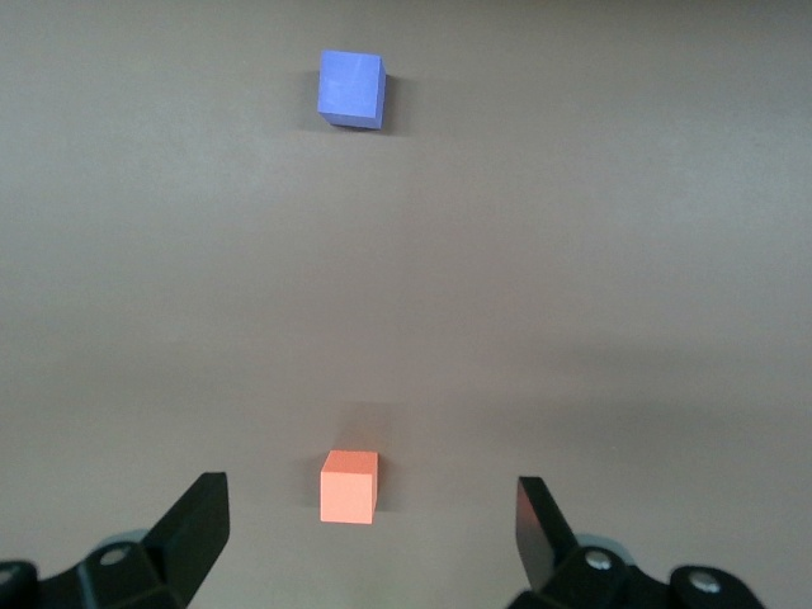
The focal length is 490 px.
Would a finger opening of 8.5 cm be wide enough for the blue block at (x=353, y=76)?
Yes.

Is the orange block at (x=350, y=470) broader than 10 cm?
No.

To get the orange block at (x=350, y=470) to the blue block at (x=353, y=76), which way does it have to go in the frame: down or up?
Up.

